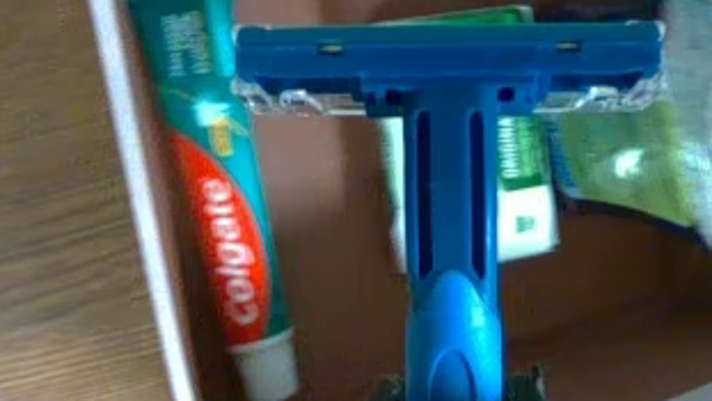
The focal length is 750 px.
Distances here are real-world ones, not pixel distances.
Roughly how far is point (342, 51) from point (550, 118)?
0.19m

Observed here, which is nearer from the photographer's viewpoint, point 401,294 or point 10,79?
point 10,79

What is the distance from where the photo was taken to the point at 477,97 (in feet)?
0.26

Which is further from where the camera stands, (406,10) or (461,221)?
(406,10)

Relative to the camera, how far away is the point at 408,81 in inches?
3.14

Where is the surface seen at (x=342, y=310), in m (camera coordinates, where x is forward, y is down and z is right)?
(0.278, 0.040, -0.004)

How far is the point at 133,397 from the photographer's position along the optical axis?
26.6cm

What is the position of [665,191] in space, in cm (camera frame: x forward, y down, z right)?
(20.4, -0.2, 8.9)

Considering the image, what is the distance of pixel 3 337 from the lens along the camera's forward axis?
0.26m

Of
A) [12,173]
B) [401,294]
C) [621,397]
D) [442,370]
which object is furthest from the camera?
[401,294]

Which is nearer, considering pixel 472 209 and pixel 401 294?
pixel 472 209

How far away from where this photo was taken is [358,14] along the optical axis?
0.870 feet

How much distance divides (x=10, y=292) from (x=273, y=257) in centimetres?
8.3

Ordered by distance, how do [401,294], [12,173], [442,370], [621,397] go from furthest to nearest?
[401,294]
[12,173]
[621,397]
[442,370]

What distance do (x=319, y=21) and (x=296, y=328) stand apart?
0.11 m

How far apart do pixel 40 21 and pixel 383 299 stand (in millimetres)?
147

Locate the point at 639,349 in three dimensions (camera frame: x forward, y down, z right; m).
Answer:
(0.260, 0.054, 0.103)

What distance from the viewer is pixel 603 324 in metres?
0.29

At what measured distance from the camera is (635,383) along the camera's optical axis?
0.23m

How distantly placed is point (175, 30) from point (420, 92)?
0.583ft

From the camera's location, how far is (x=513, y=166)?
0.818 feet

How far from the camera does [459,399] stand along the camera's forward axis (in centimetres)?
7.8

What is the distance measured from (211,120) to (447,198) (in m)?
0.17
